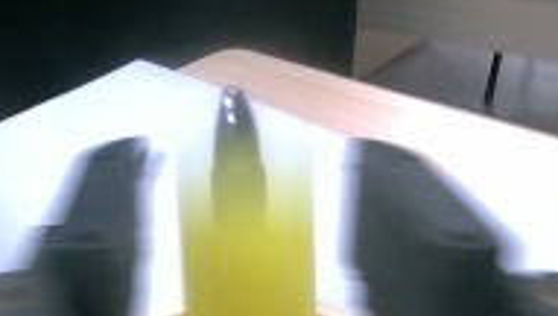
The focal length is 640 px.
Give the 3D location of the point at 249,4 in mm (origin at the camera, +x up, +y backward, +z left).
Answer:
(290, -1201, 59)

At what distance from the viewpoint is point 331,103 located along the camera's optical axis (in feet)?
1.592

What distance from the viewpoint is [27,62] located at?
3.186 feet

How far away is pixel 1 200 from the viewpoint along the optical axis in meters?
0.370

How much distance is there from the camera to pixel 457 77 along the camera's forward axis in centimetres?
194.1

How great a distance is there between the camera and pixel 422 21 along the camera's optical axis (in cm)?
158.5

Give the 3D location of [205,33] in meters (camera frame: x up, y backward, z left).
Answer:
(0.230, -1.166, 0.138)

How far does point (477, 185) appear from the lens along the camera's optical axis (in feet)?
1.147

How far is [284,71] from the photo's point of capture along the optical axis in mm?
543

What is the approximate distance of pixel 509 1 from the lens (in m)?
1.422

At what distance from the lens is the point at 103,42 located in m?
1.045
